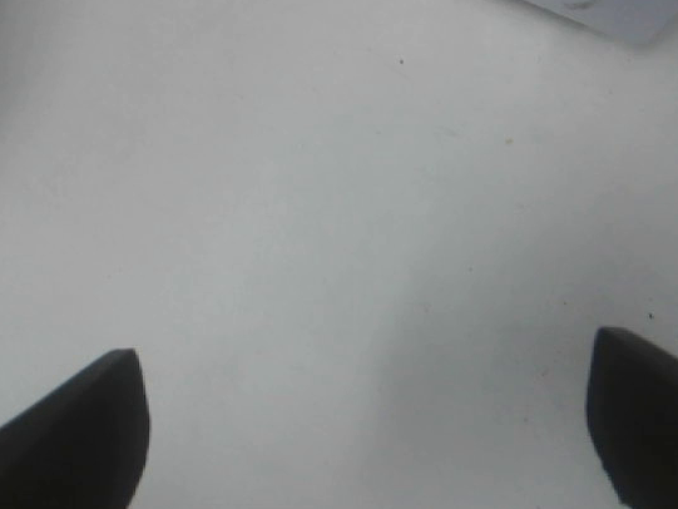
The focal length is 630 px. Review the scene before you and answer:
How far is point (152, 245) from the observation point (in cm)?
30.2

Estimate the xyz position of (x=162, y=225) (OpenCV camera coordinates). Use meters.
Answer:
(-0.085, -0.014, 0.302)

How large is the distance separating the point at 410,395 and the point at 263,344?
0.072m

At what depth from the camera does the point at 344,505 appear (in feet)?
0.950

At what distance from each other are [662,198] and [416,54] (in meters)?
0.132

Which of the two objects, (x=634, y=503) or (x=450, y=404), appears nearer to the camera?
(x=634, y=503)

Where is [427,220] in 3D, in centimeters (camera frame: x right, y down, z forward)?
(4.2, -1.6, 29.2)

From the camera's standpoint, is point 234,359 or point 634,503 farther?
point 234,359

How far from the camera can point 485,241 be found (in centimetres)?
29.0

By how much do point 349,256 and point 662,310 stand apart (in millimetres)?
143

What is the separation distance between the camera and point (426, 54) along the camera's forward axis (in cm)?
29.7

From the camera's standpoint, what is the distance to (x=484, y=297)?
28.8 cm

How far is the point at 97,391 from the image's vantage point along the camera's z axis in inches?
3.94

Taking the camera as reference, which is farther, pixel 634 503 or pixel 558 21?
pixel 558 21

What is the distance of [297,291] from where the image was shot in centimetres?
29.5

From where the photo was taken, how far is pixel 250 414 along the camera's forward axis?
0.296 metres

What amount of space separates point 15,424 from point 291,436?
0.220 m

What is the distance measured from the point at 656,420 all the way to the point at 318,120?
227 mm

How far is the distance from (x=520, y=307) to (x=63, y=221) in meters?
0.221

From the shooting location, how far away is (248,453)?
0.295m

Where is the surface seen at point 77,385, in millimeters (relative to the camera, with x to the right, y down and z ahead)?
(-39, 19, 95)
